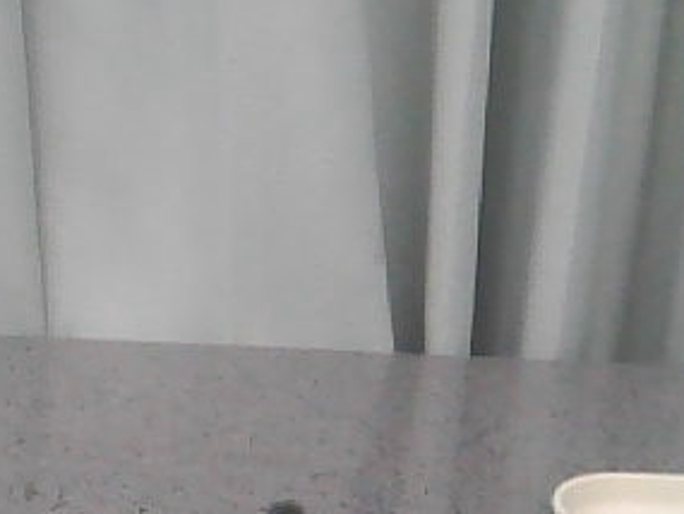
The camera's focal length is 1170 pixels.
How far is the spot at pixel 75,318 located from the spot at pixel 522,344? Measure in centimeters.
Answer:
25.3 cm.
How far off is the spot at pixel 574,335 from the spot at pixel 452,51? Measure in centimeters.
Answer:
17.6 cm.
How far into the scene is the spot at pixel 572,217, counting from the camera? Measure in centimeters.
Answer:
65.7 cm.
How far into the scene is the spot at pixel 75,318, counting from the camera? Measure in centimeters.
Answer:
63.2 cm.
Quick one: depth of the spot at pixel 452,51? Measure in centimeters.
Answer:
62.6 cm.
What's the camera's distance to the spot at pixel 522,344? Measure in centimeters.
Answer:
68.2 cm.
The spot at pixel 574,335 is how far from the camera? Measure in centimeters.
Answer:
67.7 cm.
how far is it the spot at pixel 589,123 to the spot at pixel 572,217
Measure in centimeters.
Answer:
5.1 cm.
